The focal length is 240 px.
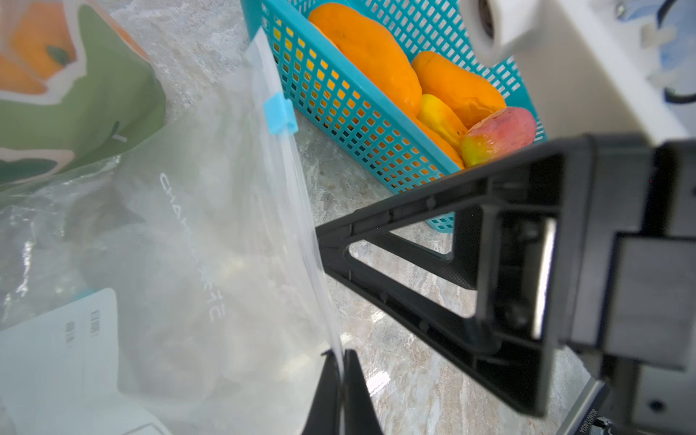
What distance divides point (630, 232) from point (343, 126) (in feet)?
0.675

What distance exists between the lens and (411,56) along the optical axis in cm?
36.1

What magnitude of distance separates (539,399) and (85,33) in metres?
0.206

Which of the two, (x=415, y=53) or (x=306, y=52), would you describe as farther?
(x=415, y=53)

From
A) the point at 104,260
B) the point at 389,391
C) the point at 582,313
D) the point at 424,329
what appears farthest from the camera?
the point at 389,391

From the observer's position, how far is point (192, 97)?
223 mm

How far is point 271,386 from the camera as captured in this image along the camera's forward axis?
0.193m

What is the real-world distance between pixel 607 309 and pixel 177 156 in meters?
0.261

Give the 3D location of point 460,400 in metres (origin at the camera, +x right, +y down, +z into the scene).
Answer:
(0.126, 0.178, 0.259)

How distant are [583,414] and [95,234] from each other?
57.6cm

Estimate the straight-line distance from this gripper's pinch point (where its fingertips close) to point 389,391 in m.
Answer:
0.173

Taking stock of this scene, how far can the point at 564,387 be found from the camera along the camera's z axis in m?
0.328

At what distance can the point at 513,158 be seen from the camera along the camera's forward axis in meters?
0.069

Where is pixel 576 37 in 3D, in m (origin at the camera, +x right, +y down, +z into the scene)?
(0.069, -0.051, 0.072)

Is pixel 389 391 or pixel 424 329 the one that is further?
pixel 389 391

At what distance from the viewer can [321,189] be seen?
0.253 meters

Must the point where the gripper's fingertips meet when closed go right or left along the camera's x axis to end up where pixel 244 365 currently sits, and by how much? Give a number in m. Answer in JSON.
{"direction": "left", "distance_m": 0.077}

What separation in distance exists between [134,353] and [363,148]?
0.237 metres

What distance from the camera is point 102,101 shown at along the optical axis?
12.0cm

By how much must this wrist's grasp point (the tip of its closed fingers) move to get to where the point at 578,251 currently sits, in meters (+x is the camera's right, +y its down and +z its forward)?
(0.059, -0.043, -0.035)

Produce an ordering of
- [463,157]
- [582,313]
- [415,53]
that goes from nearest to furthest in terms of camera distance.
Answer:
1. [582,313]
2. [463,157]
3. [415,53]

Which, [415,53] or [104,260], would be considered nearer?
[104,260]

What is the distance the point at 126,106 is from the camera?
14.6 centimetres

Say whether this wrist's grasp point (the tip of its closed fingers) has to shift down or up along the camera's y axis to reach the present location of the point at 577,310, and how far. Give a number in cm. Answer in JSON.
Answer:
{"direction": "up", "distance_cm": 3.0}

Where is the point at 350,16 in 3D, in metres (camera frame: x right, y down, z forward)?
(0.008, -0.206, 0.261)

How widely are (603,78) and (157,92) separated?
23.9 cm

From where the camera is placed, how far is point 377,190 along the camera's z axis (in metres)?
0.281
